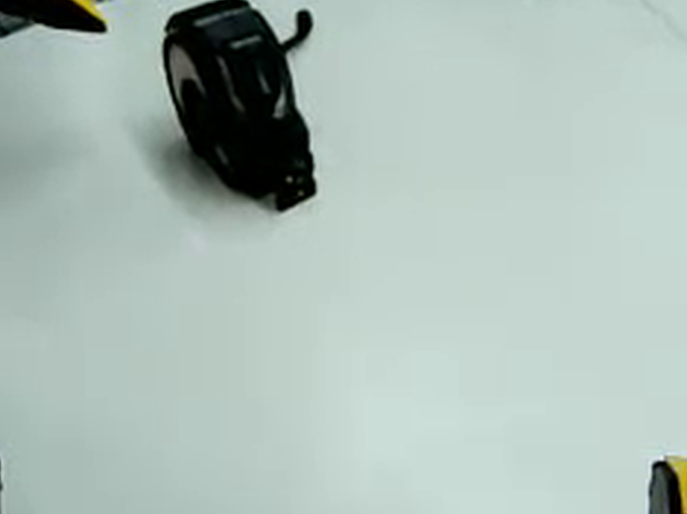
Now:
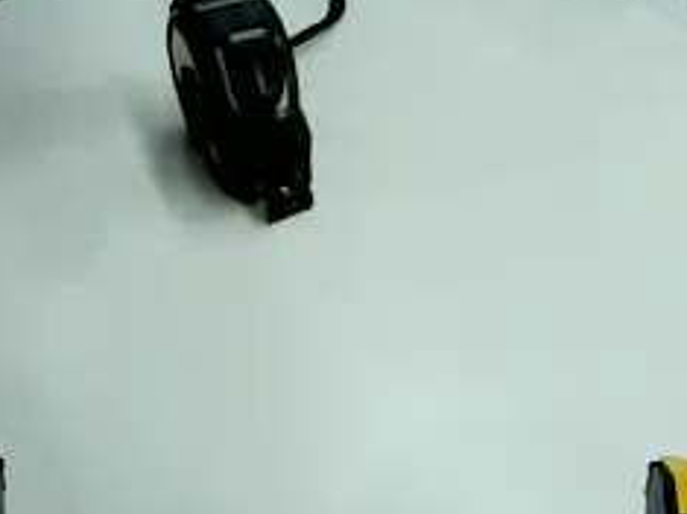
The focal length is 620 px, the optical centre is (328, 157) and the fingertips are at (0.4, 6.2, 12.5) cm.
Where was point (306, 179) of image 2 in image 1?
[309, 168]
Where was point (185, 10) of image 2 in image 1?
[184, 27]
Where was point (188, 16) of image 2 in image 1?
[187, 31]
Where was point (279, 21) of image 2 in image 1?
[270, 30]
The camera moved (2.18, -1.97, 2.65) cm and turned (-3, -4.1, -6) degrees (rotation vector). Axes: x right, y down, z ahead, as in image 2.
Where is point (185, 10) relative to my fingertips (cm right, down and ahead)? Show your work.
Match in image 1: (184, 27)
Lens distortion: small
Without the rotation = (184, 27) rotated by (3, 4.1, 6) degrees = (244, -17)
Disparity in x = 244 - 185 = 59 px
Pixels from centre = 244 - 328 = -84 px
Depth = (focal length * move right - pixels from centre * move ahead) / disparity = (620 * 2.18 - (-84) * 2.65) / 59 = (1351.6 - (-222.6)) / 59 = 1574.2 / 59 = 26.7 cm
Right of the camera ~ -6.4 cm
Down from the camera ~ -6.6 cm
From the fingertips = (right, down, depth) - fingertips = (-6.4, -6.6, 26.7) - (0.4, 6.2, 12.5) = (-6.8, -12.8, 14.2) cm
Is that point where the fingertips would close? no
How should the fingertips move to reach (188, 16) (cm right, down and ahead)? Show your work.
Match in image 1: (187, 31)
Lens distortion: small
Without the rotation = (187, 31) rotated by (3, 4.1, 6) degrees = (247, -13)
Disparity in x = 247 - 188 = 59 px
Pixels from centre = 247 - 328 = -81 px
Depth = (focal length * move right - pixels from centre * move ahead) / disparity = (620 * 2.18 - (-81) * 2.65) / 59 = (1351.6 - (-214.65)) / 59 = 1566.25 / 59 = 26.5 cm
Right of the camera ~ -6.2 cm
Down from the camera ~ -6.3 cm
From the fingertips = (right, down, depth) - fingertips = (-6.2, -6.3, 26.5) - (0.4, 6.2, 12.5) = (-6.6, -12.5, 14.0) cm
Is that point where the fingertips would close? no
